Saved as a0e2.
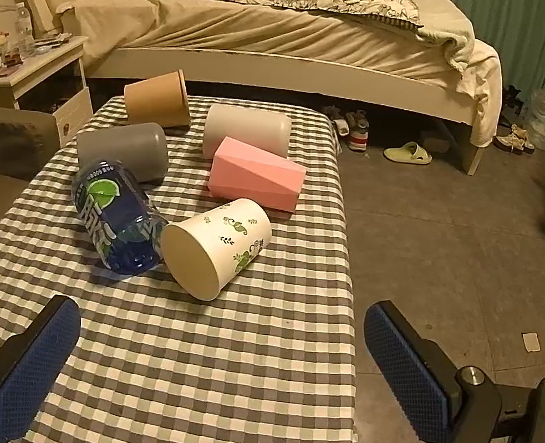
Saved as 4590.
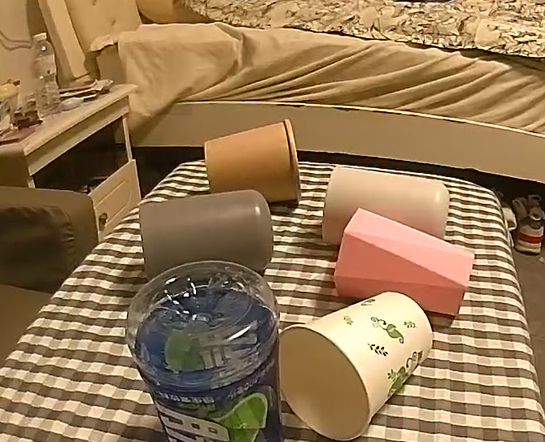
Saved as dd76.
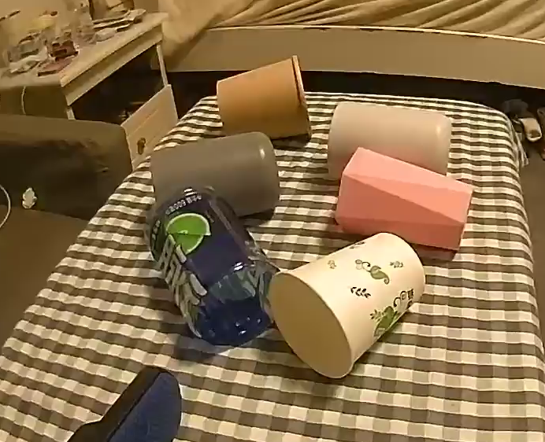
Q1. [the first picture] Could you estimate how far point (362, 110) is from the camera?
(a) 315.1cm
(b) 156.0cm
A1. b

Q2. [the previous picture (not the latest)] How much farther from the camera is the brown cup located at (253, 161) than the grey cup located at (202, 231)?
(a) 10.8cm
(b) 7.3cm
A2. a

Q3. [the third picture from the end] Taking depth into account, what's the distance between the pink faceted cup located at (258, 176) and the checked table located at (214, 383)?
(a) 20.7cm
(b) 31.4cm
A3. a

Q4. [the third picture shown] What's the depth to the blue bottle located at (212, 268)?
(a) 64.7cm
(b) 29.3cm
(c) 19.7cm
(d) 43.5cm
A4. b

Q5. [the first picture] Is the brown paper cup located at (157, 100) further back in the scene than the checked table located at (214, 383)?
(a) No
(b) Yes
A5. b

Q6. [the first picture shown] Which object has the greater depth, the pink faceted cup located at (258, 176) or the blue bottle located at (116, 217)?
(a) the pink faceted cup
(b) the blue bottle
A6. a

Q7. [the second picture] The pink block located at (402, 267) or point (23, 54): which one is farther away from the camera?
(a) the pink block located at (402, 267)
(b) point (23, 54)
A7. b

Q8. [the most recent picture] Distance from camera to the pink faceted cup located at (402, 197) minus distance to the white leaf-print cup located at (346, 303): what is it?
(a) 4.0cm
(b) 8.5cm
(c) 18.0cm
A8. b

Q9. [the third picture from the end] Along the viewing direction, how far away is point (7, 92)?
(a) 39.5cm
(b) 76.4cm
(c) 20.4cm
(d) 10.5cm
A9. b

